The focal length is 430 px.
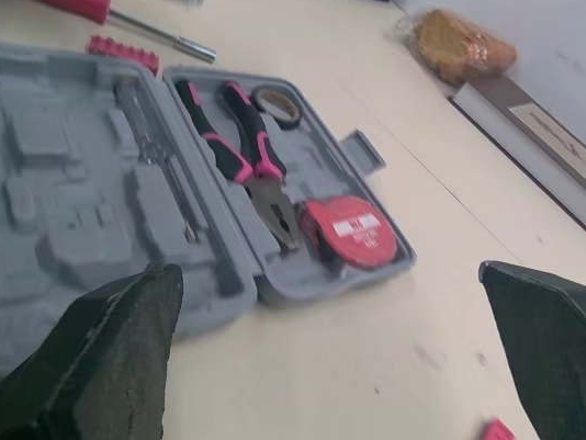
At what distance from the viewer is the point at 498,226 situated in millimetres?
420

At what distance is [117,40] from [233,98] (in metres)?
0.102

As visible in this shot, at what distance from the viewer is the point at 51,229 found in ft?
0.648

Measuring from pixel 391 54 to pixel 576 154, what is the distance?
0.965 ft

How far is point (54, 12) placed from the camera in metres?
0.324

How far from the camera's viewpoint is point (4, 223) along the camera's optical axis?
191 mm

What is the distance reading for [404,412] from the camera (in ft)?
0.760

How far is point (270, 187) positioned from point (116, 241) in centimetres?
10.5

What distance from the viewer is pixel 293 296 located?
229mm

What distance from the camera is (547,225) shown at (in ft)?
1.554

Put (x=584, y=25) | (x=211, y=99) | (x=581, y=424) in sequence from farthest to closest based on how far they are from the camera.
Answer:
(x=584, y=25) > (x=211, y=99) > (x=581, y=424)

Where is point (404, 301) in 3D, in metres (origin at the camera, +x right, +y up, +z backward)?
(0.076, -0.055, -0.289)

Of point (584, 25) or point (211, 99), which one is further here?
point (584, 25)

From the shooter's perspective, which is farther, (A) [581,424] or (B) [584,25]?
(B) [584,25]

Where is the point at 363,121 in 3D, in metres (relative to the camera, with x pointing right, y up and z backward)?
(0.071, 0.100, -0.432)

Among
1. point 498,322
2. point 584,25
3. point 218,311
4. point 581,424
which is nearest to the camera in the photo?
point 581,424

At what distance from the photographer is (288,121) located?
34.2cm

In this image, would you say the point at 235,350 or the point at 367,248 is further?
the point at 367,248

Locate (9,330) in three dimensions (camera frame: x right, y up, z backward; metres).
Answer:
(-0.109, -0.043, -0.166)

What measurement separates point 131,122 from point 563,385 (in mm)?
262

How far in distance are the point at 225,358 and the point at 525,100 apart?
2.067 ft

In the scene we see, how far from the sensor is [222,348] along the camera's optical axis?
0.687 feet
